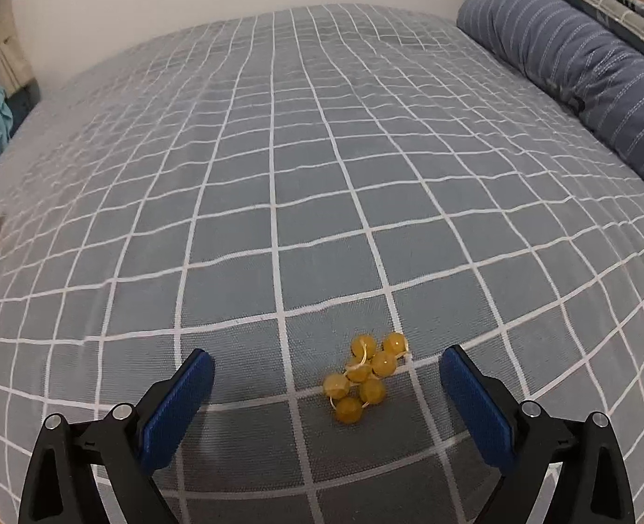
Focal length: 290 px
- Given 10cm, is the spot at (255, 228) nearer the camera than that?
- No
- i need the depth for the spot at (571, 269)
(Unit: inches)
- Around 5.0in
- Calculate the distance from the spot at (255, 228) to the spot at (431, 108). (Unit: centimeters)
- Around 25.6cm
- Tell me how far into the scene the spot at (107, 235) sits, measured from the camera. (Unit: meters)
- Around 0.159m
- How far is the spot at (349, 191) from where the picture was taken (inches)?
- Around 6.8in
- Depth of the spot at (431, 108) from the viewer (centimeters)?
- Around 27.6cm
